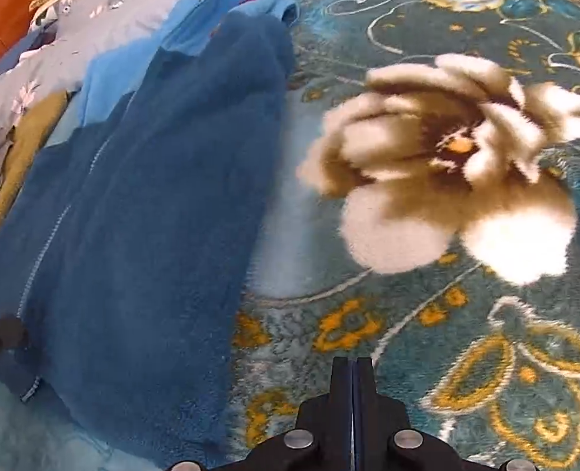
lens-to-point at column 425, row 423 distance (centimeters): 11.1
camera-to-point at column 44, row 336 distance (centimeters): 19.8
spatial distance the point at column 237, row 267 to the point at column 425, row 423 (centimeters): 10.4
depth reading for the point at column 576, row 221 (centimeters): 12.0
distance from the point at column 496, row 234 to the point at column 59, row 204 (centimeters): 35.8
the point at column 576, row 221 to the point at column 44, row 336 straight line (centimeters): 30.9
